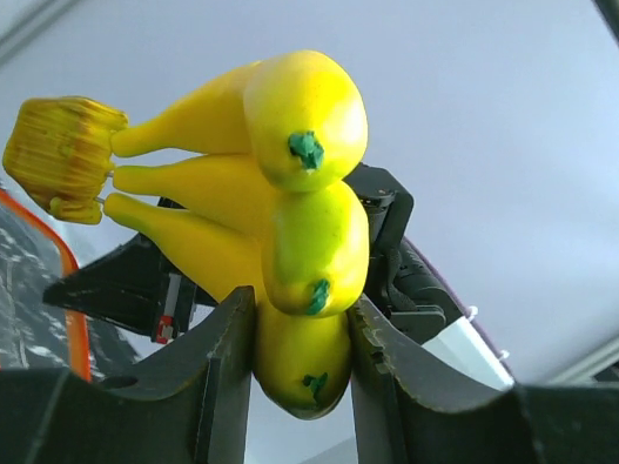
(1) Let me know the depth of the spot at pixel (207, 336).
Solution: The estimated depth of the spot at pixel (207, 336) from the camera is 9.9 centimeters.
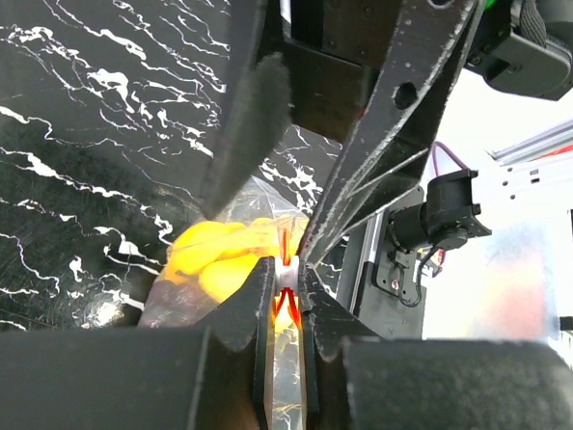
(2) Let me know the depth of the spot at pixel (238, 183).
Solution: The estimated depth of the spot at pixel (238, 183) from the camera is 18.1 centimeters.
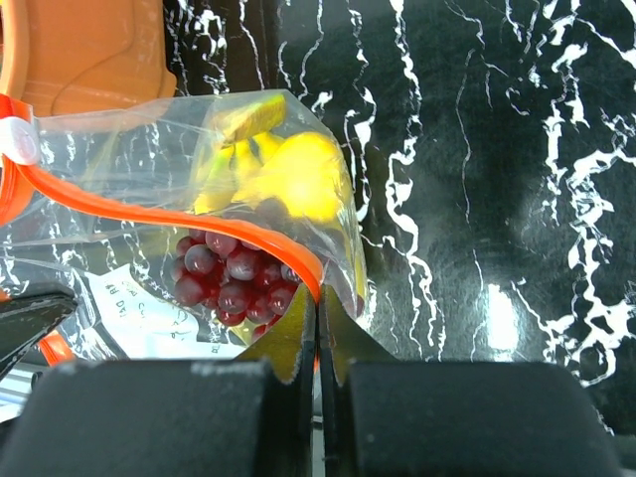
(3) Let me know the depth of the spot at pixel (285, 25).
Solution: The estimated depth of the spot at pixel (285, 25) from the camera is 35.0 centimeters.
